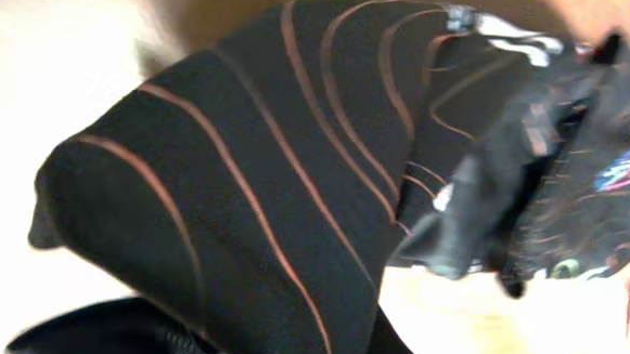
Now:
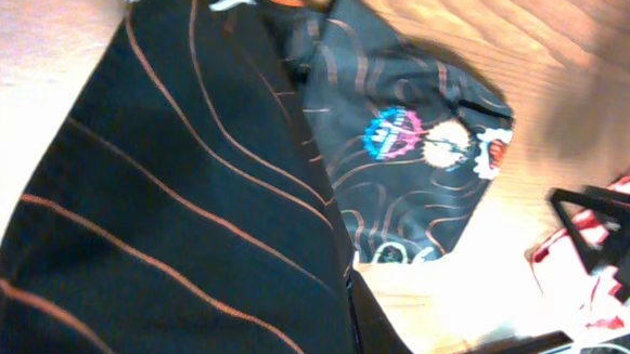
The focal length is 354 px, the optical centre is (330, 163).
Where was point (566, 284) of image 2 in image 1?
out of view
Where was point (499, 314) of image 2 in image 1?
[581, 342]
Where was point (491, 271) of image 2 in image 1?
[593, 300]
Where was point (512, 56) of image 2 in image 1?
out of view
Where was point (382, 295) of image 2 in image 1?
[500, 310]
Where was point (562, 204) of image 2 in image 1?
out of view
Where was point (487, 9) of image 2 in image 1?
out of view
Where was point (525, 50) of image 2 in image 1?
out of view
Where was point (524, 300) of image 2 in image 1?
[606, 332]
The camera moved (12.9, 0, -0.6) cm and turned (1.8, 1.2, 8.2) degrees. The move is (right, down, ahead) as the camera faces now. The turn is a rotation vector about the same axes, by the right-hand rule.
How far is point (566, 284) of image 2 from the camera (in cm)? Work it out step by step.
Same point in image 1: out of view, so can't triangulate
Depth: about 49.8 cm
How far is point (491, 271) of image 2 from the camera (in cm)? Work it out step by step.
Same point in image 1: (593, 300)
Lens distortion: small
Without the rotation = (593, 300) rotated by (-1.8, -1.2, -8.2) degrees = (602, 272)
Disparity in x = 602 - 491 = 111 px
Pixels from centre = 602 - 330 = 272 px
Depth = (focal length * move right - pixels from centre * move ahead) / disparity = (354 * 12.9 - 272 * (-0.6)) / 111 = (4566.6 - (-163.2)) / 111 = 4729.8 / 111 = 42.6 cm
